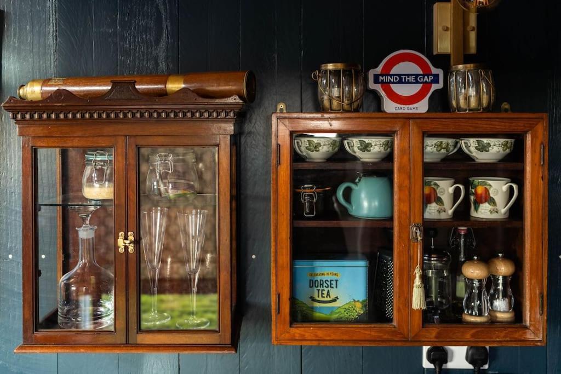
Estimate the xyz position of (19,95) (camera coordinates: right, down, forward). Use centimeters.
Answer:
(-82, -29, 185)

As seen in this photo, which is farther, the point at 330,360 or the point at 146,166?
the point at 330,360

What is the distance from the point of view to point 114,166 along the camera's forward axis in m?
1.68

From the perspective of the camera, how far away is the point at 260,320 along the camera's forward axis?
199 centimetres

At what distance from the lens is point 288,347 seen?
200cm

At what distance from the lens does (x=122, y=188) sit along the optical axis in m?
1.68

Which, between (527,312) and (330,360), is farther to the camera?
(330,360)

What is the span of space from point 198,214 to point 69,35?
0.79 meters

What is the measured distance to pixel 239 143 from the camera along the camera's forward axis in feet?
6.40

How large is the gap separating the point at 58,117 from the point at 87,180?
0.65 feet

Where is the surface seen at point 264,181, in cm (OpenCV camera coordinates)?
(-5, -2, 196)

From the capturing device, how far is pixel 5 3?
198 centimetres

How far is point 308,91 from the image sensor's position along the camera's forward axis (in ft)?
6.39

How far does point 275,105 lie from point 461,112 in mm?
597

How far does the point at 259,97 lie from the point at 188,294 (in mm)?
679

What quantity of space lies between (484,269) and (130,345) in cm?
105

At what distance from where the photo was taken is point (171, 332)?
1.71 metres

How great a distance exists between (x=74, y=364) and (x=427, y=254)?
1.24 metres

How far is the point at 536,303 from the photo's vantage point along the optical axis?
1.68m

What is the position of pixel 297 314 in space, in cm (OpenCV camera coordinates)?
(5, 37, 174)
